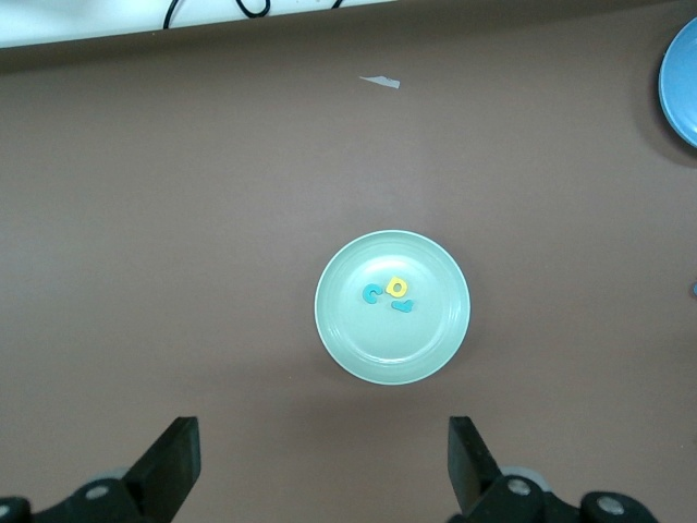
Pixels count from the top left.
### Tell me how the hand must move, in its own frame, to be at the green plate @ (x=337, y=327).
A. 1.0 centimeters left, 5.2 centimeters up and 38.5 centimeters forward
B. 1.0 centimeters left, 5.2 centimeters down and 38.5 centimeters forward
B

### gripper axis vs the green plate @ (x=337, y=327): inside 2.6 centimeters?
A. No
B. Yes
A

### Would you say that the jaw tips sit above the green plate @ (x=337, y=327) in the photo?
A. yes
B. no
B

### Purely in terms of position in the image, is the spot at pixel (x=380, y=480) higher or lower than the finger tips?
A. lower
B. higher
A

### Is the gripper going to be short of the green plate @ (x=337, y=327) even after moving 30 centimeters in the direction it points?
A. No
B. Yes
B

